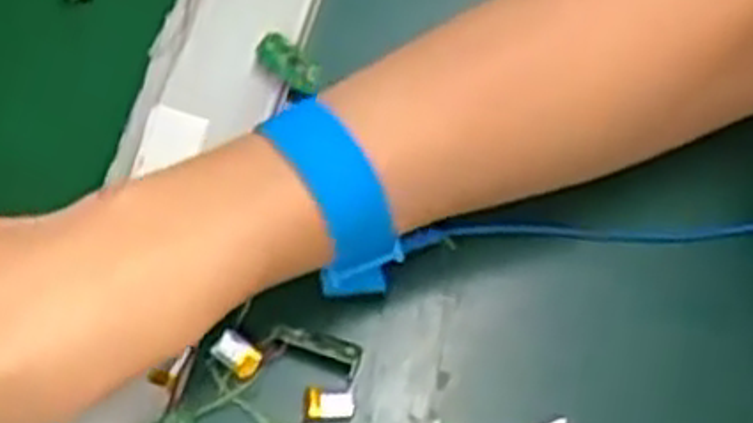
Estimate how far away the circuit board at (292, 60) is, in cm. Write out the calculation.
Endpoints: (261, 39), (317, 92)
True size: about 2.7 cm
Size in the image = sqrt((317 - 261)^2 + (92 - 39)^2) = 77 px
Focal length: about 1190 px
Depth = focal length * true size / size in the image = 1190 * 2.7 / 77 = 41.7 cm
